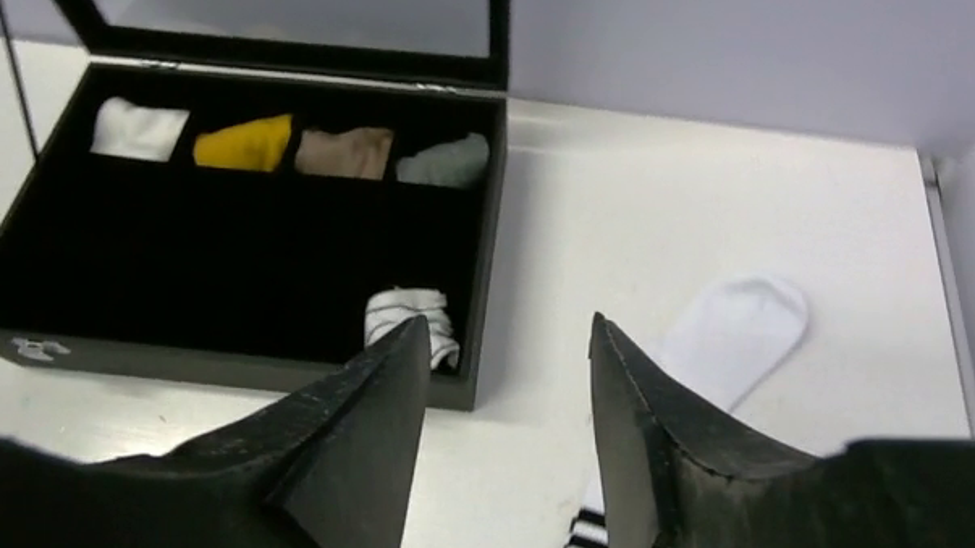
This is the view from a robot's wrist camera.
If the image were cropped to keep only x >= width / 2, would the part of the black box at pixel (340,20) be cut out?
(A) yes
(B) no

A

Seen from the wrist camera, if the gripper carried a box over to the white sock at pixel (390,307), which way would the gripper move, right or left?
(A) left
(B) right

A

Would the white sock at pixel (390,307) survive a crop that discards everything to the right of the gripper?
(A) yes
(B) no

A

